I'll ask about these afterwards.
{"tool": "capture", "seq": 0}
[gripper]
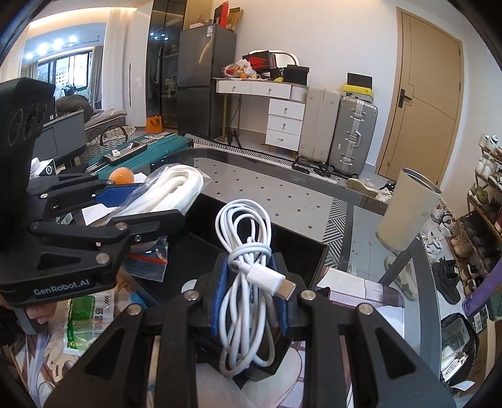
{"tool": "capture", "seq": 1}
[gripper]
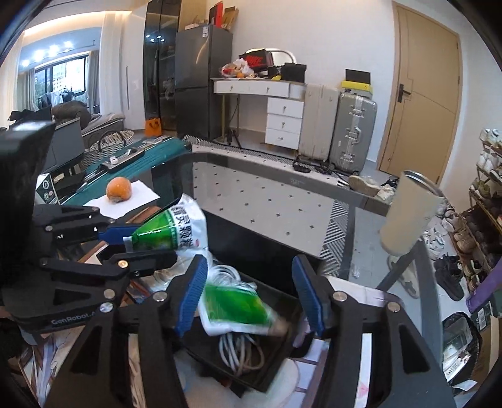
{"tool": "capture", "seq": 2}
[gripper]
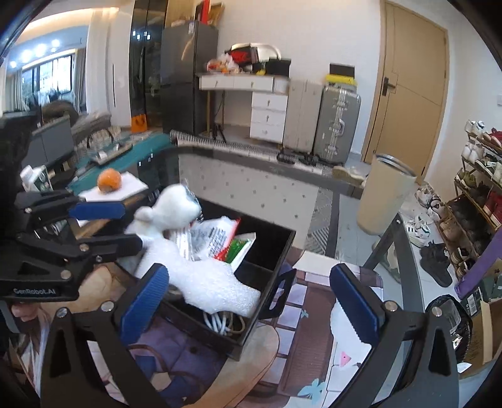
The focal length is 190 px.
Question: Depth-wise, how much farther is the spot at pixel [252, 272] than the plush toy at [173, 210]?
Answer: 0.2 ft farther.

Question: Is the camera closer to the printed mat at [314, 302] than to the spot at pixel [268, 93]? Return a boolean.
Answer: True

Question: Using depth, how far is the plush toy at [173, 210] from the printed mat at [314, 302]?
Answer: Just about 0.6 ft.

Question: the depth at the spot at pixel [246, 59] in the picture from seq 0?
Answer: I'd estimate 5.6 ft.

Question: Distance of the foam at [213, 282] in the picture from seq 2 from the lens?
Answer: Looks like 0.4 ft.

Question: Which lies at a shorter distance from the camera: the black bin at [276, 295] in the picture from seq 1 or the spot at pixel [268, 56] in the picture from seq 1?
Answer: Pretty sure it's the black bin at [276, 295] in the picture from seq 1.

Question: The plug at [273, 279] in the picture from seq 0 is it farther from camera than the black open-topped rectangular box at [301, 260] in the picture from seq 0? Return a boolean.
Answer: False

